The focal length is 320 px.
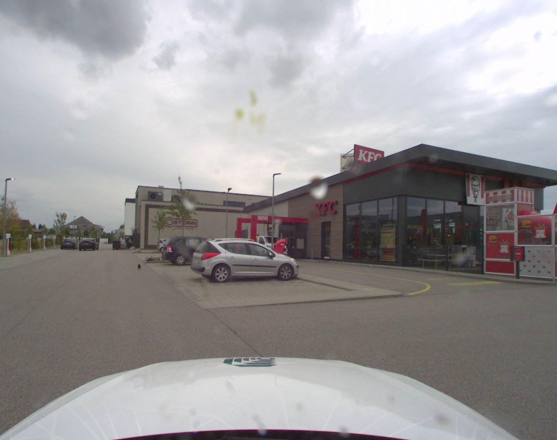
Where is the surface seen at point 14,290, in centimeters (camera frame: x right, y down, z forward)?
(-772, 201, 836)

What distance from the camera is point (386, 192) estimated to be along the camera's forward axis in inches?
789

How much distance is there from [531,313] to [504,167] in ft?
55.0

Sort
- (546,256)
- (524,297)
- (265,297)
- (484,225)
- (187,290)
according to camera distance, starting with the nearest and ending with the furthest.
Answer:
(265,297)
(187,290)
(524,297)
(546,256)
(484,225)

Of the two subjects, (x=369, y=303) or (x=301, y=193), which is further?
(x=301, y=193)

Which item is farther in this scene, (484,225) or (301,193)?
(301,193)

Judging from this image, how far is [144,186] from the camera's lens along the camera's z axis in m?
46.8

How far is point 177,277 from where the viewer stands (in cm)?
1153

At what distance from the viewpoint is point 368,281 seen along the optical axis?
40.2 ft

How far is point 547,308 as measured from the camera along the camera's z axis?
8028 mm

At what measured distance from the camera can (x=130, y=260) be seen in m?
20.2

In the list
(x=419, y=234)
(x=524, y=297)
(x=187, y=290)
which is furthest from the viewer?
(x=419, y=234)

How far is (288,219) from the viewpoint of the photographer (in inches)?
1038

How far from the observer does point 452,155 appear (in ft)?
61.6

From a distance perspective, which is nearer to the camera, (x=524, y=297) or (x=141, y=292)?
(x=141, y=292)

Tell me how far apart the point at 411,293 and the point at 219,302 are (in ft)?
18.9

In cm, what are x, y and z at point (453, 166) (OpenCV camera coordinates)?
(1041, -312, 2070)

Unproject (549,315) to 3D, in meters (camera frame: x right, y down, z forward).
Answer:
(5.69, 2.03, 7.31)

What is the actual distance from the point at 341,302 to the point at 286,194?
23.0m

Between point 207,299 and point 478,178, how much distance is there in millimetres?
21122

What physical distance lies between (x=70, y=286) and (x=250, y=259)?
5.82 meters

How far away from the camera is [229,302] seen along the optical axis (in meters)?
6.98

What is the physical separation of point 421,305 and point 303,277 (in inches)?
208
